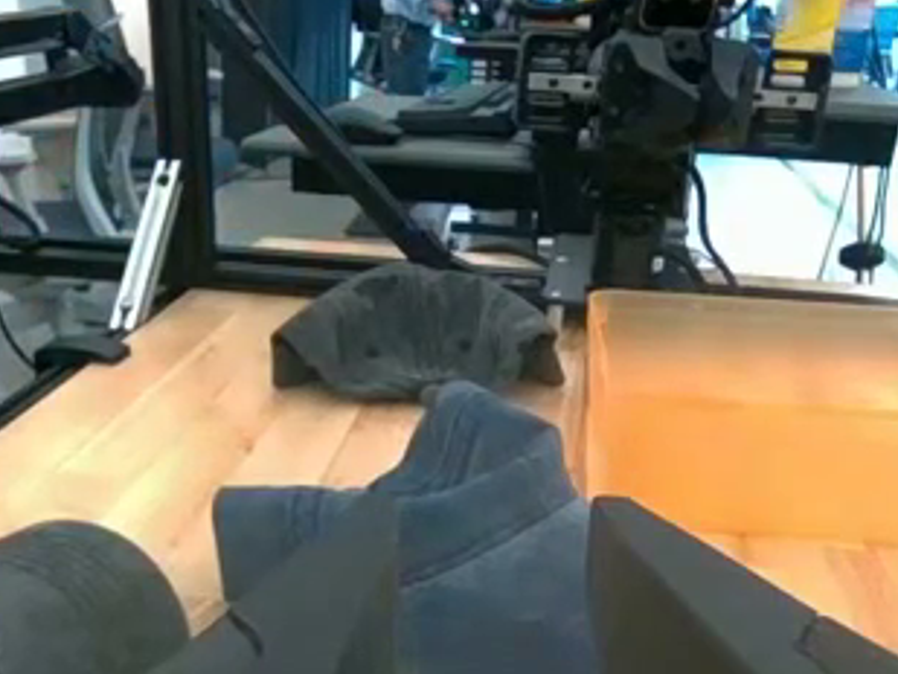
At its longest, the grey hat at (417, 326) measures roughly 175 mm.
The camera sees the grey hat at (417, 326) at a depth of 637 mm.
